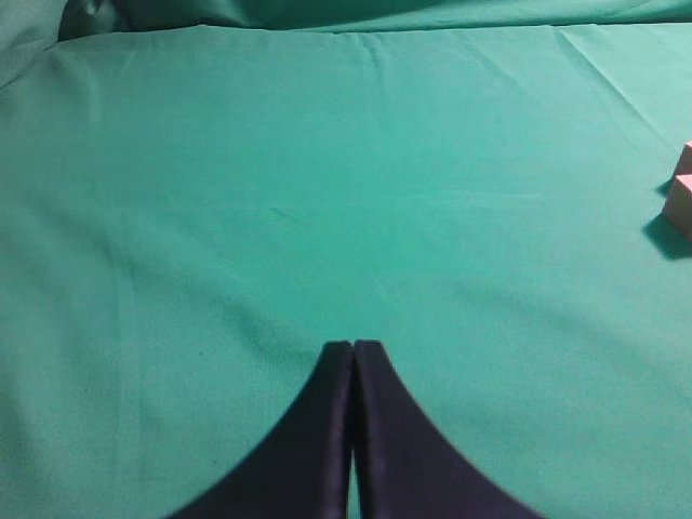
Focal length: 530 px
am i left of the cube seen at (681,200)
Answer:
yes
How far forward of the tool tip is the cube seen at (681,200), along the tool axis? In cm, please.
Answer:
approximately 23 cm
